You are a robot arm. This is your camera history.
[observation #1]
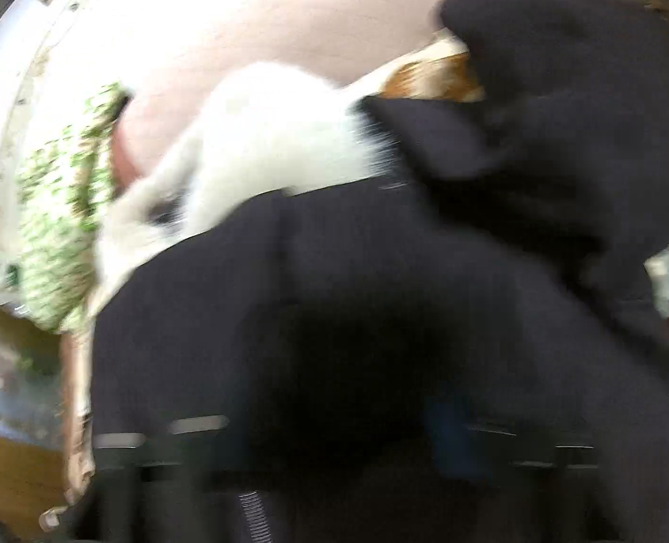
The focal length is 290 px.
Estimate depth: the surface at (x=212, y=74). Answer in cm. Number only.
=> 29.7
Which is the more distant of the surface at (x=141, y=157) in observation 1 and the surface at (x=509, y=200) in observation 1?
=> surface at (x=141, y=157) in observation 1
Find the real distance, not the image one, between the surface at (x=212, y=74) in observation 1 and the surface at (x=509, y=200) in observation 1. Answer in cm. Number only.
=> 38.5
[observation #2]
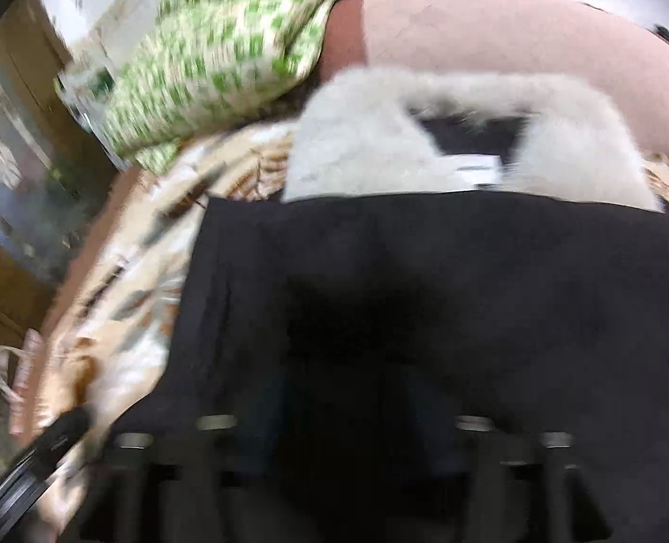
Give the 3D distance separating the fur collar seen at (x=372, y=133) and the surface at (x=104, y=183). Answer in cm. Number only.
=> 97.9
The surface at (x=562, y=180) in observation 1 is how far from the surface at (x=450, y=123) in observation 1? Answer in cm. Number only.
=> 8.2
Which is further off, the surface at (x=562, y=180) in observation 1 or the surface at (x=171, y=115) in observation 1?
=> surface at (x=171, y=115) in observation 1
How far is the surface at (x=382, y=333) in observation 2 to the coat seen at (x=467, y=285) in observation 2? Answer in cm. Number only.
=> 4.5
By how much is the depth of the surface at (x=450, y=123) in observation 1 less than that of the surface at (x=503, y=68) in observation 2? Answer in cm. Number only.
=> 12.3
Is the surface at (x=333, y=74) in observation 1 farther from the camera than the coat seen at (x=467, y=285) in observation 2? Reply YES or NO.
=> YES.
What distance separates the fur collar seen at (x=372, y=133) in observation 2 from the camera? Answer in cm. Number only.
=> 20.8
